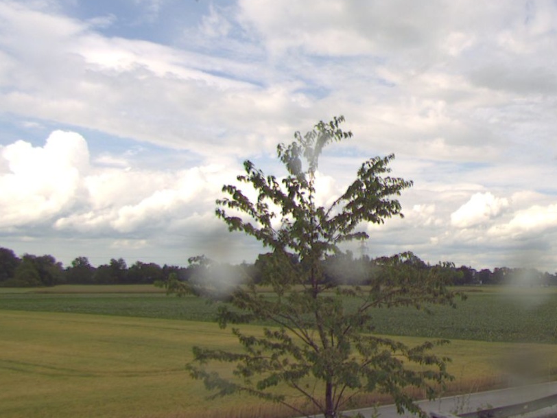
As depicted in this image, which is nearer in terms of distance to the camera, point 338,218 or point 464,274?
point 464,274

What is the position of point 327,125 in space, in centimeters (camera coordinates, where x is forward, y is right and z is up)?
(1242, 90, 144)

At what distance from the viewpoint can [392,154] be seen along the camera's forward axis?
13538 millimetres

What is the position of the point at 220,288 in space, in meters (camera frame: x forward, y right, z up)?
(12.78, -1.03, -1.42)

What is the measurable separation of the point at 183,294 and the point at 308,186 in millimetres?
4126

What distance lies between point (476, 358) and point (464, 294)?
2677cm

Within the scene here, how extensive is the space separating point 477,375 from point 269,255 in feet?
70.8

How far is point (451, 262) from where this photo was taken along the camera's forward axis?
11958mm

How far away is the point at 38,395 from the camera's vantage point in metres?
28.0

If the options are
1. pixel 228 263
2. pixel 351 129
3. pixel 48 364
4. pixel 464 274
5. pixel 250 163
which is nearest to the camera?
pixel 464 274

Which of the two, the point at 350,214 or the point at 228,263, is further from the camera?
the point at 228,263

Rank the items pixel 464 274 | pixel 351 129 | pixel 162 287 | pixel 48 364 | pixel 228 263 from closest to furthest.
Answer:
1. pixel 464 274
2. pixel 351 129
3. pixel 162 287
4. pixel 228 263
5. pixel 48 364

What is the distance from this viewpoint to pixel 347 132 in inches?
485

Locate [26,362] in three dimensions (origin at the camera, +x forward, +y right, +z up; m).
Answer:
(40.15, -13.82, -8.29)

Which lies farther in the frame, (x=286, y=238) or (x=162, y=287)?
(x=162, y=287)

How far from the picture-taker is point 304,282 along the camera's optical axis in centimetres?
1420

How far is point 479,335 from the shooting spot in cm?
5709

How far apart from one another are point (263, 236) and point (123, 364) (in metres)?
27.5

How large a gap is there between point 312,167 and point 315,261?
169 cm

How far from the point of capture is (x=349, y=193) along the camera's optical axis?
1334 cm

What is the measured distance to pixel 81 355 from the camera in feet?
142

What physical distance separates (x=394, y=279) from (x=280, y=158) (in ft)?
9.87

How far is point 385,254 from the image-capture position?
41.9 feet
